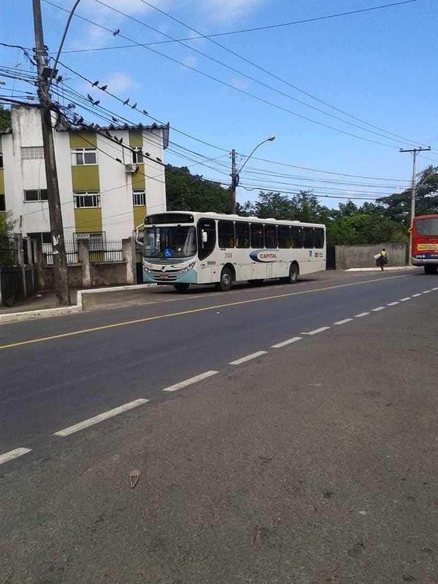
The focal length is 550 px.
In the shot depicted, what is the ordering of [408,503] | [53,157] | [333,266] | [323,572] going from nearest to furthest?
[323,572] < [408,503] < [53,157] < [333,266]

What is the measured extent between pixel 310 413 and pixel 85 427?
2172 millimetres

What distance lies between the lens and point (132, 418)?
5.39m

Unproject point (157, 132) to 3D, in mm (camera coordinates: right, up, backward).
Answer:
(-4215, 11001, -38219)

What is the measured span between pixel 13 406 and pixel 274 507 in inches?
133

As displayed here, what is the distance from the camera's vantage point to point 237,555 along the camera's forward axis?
118 inches

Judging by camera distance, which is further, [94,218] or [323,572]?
[94,218]

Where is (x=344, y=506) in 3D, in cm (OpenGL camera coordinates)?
(81, -138, -357)

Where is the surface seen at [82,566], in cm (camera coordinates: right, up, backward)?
(-72, -145, -293)

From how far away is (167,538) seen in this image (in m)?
3.19

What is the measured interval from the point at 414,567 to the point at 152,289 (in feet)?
74.0

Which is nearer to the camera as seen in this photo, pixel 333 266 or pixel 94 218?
pixel 94 218

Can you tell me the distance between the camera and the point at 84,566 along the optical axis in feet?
9.60

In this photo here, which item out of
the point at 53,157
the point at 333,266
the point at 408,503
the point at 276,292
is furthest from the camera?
the point at 333,266

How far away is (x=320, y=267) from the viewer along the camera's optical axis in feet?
103

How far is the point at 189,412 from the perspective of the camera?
5.55 meters

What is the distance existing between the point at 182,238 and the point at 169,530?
1821 cm

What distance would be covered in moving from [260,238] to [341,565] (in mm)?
22574

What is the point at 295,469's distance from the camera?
4137 mm

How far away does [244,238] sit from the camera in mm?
23906

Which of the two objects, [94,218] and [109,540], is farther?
[94,218]

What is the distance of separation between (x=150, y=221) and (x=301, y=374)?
50.9ft

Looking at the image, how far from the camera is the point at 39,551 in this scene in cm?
308
